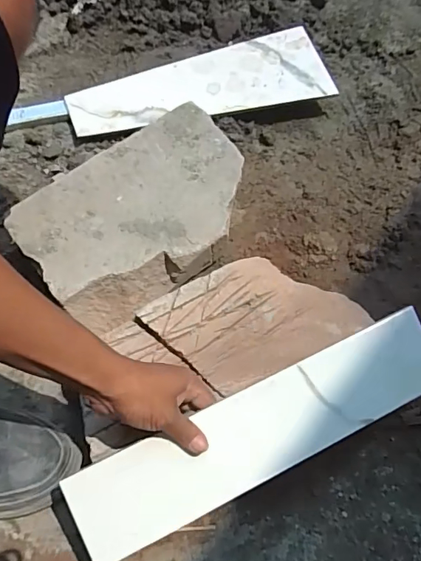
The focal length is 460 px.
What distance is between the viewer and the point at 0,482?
0.512 meters

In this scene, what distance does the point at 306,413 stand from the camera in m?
0.475

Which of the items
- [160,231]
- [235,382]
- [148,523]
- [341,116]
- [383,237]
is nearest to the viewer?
[148,523]

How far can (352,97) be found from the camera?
0.748 metres

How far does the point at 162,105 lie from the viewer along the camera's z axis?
69.7 cm

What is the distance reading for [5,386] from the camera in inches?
23.65

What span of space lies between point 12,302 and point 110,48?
23.06 inches

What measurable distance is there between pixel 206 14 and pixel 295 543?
800mm

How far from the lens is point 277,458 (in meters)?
0.467

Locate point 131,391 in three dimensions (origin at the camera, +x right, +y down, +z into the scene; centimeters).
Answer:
(-6.8, 9.6, 41.3)

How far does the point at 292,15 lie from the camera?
0.804 metres

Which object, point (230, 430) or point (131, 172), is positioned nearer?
point (230, 430)

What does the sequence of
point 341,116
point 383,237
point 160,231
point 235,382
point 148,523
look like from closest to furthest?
point 148,523 → point 235,382 → point 160,231 → point 383,237 → point 341,116

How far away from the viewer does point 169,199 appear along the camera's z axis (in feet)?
1.927

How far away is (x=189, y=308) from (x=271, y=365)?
0.376ft

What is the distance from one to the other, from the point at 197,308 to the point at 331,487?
10.40 inches

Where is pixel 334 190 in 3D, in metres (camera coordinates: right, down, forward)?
(0.190, -0.137, 0.687)

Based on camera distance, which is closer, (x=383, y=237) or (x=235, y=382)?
(x=235, y=382)

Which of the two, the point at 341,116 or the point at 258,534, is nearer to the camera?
the point at 258,534

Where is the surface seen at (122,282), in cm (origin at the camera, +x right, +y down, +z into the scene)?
(-10.5, 0.1, 56.5)

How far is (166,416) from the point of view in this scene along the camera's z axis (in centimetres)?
42.4

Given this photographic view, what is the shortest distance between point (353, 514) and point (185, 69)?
2.145 feet

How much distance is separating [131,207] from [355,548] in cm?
47.2
